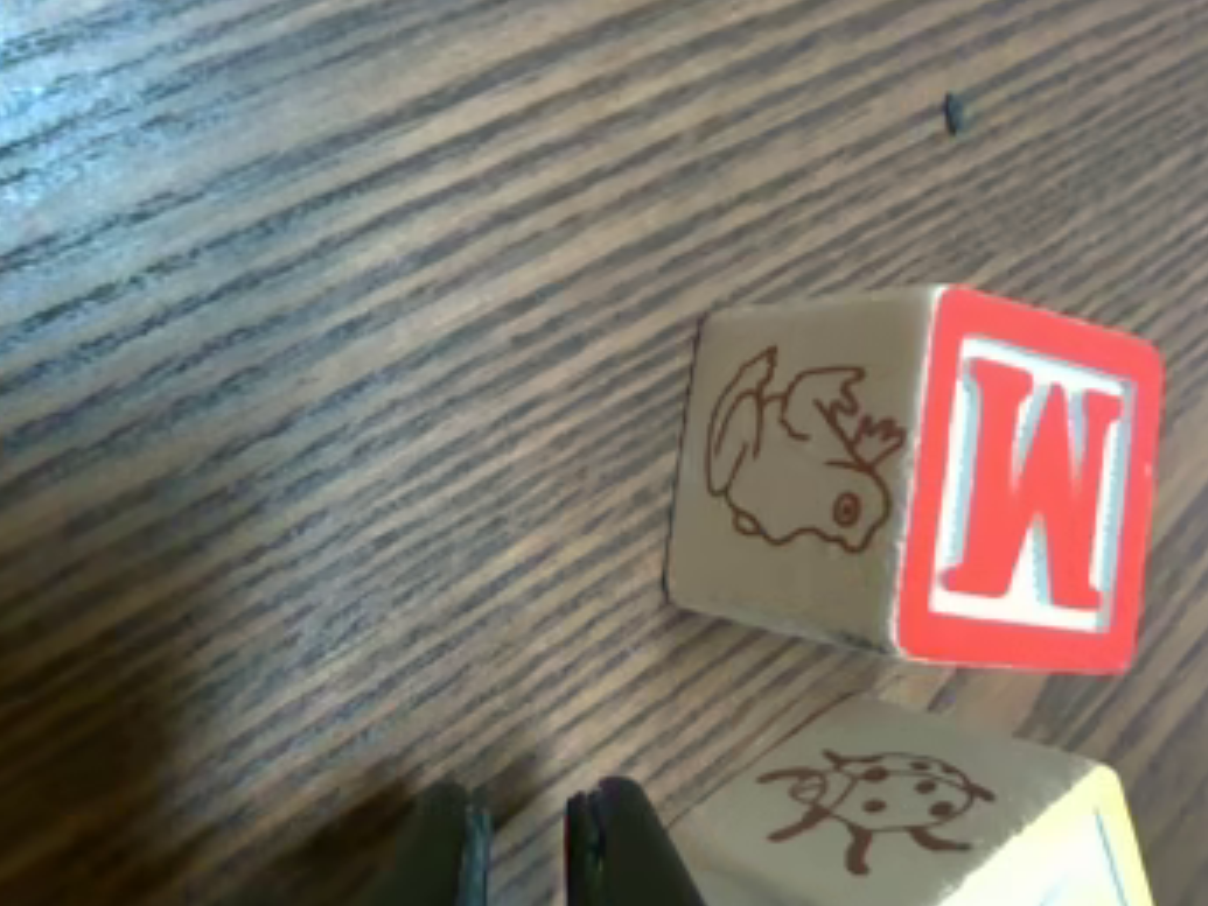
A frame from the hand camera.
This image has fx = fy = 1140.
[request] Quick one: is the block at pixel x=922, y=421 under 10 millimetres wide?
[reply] nope
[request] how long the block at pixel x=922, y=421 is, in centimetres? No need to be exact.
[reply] It's 4 centimetres long.
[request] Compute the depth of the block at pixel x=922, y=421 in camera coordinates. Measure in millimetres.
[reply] Maybe 89 millimetres.
